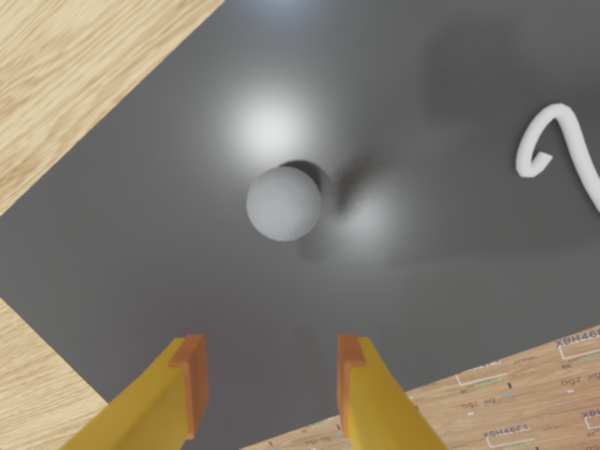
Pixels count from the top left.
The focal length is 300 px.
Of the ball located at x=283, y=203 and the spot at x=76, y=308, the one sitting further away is the spot at x=76, y=308.
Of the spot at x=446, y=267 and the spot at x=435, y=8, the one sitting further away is the spot at x=446, y=267.
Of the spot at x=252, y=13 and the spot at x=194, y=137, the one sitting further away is the spot at x=194, y=137.
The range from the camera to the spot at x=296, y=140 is 0.18 m.
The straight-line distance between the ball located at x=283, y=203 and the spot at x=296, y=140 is 0.05 m.
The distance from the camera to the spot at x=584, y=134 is 0.16 m.
